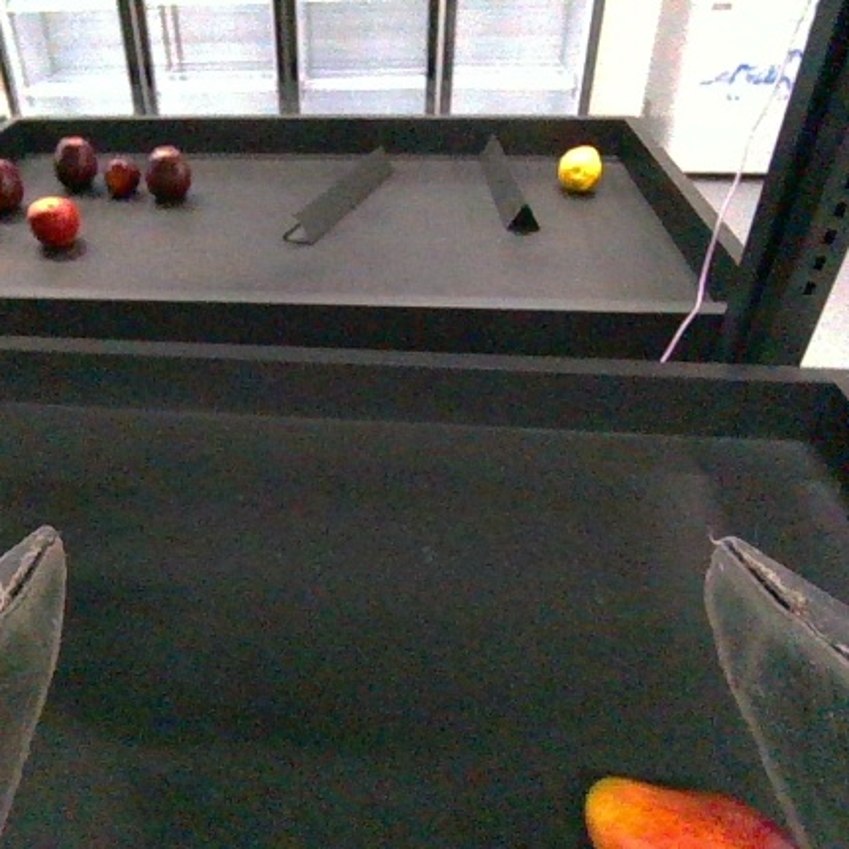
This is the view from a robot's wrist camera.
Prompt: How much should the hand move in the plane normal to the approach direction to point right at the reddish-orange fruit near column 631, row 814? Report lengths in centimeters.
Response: 16.1 centimetres to the right; 34.4 centimetres down

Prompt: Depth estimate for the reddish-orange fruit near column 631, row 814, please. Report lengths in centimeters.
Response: 42.2 centimetres

